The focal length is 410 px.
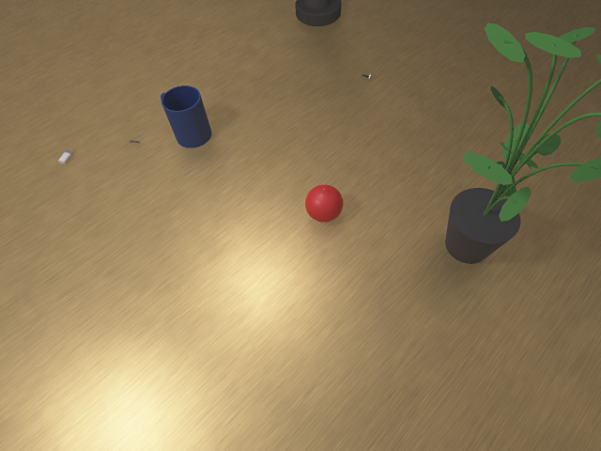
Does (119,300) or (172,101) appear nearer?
(119,300)

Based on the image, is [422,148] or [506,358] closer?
[506,358]

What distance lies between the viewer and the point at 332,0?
1106mm

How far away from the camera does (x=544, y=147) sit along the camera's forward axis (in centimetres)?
52.0

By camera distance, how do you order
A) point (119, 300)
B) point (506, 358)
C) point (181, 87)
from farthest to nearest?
point (181, 87) → point (119, 300) → point (506, 358)

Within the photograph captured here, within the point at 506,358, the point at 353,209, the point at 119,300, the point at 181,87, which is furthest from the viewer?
the point at 181,87

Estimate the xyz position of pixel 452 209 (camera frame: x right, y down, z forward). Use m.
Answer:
(0.241, -0.026, 0.649)

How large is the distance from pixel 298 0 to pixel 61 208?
80.3 cm

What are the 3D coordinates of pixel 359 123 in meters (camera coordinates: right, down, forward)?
(0.129, -0.223, 0.897)

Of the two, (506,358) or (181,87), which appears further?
(181,87)

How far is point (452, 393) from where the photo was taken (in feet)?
1.938

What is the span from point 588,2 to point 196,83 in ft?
3.519

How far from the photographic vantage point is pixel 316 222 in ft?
2.497

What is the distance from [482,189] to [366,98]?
0.387m

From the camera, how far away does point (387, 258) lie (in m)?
0.713

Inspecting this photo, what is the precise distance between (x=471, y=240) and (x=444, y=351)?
0.175 meters

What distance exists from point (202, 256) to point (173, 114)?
29.2cm

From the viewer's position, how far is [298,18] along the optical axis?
1116 millimetres

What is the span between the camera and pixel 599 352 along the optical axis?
0.612 meters

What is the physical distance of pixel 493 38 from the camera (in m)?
0.425

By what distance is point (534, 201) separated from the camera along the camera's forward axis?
0.765 metres

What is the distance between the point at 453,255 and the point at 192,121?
558mm

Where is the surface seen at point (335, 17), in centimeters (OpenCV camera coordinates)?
(9.5, -55.9, 109.9)
